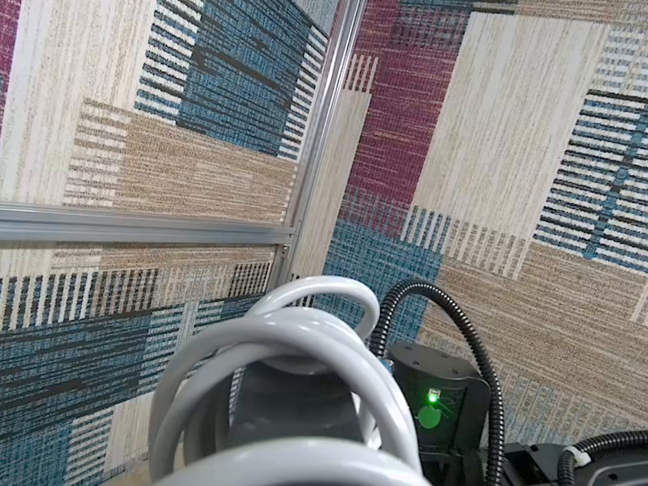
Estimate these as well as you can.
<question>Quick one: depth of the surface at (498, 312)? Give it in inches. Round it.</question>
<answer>30 inches or so.</answer>
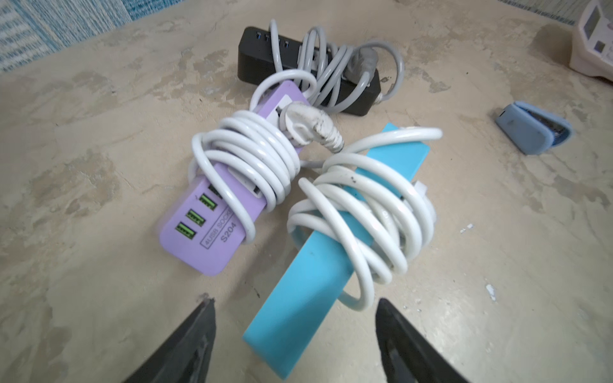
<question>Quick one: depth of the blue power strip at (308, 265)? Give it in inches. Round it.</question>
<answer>5 inches or so.</answer>
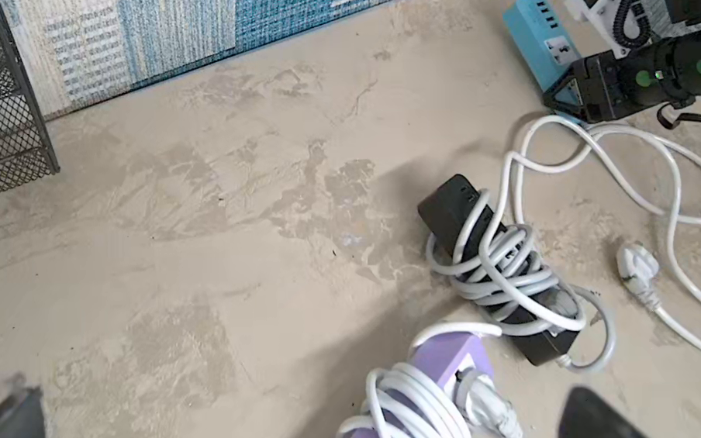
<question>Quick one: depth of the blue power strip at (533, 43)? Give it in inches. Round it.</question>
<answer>26 inches or so.</answer>
